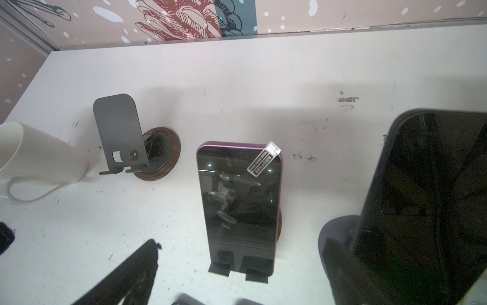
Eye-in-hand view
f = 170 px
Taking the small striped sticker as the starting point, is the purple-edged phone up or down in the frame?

down

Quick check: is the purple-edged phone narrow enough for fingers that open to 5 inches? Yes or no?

yes

